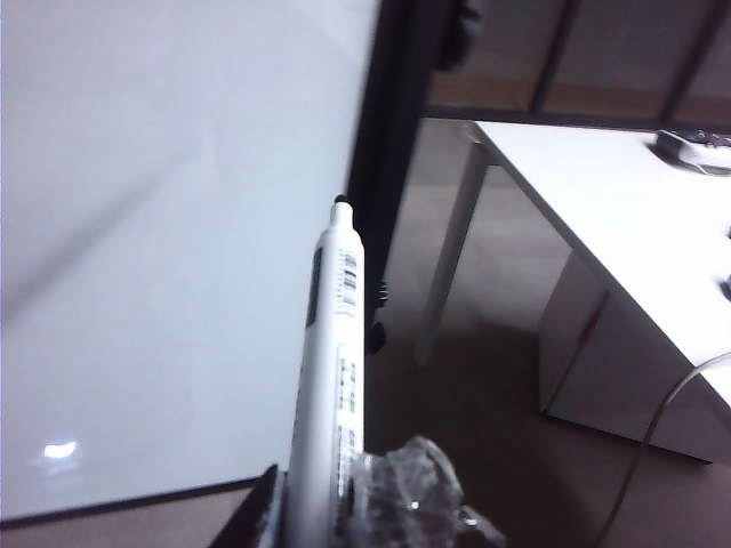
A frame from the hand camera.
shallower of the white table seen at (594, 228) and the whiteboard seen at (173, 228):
The whiteboard.
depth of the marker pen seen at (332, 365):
0.112 m.
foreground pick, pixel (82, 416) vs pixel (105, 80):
Pixel (105, 80).
